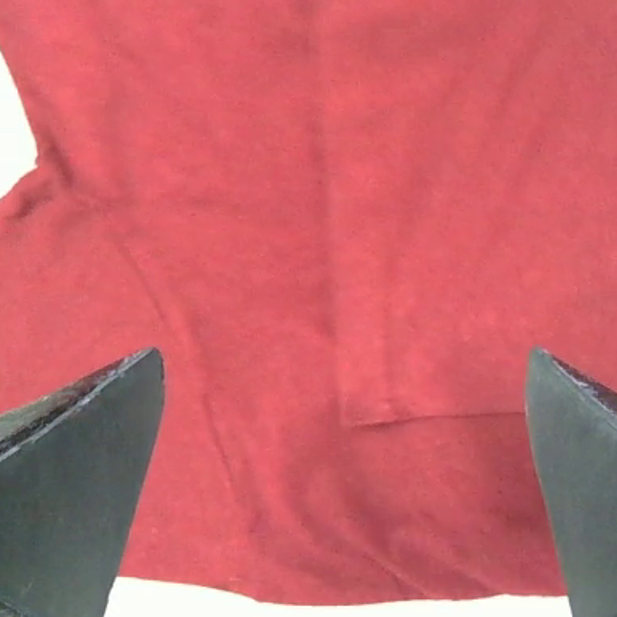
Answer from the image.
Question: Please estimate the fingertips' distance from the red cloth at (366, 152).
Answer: Something like 0.136 m.

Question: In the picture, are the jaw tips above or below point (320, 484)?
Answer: In the picture, the jaw tips are above point (320, 484).

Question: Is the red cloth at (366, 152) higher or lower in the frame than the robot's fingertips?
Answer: The red cloth at (366, 152) is higher in the frame.

